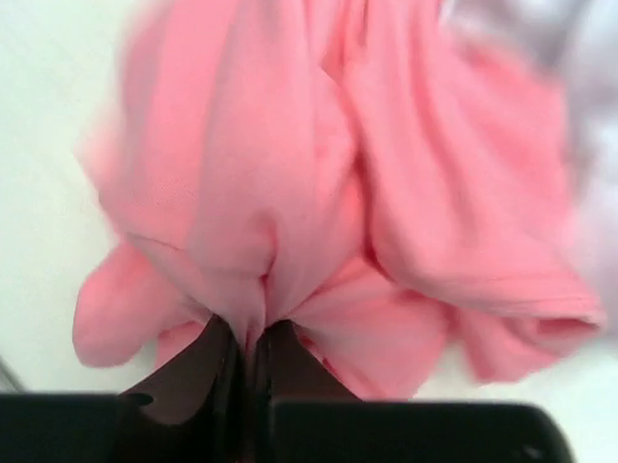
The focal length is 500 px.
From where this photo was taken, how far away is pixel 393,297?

155 millimetres

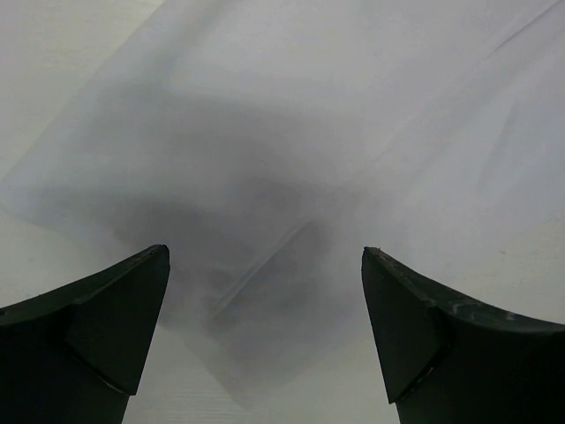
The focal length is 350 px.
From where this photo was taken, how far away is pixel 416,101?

174 millimetres

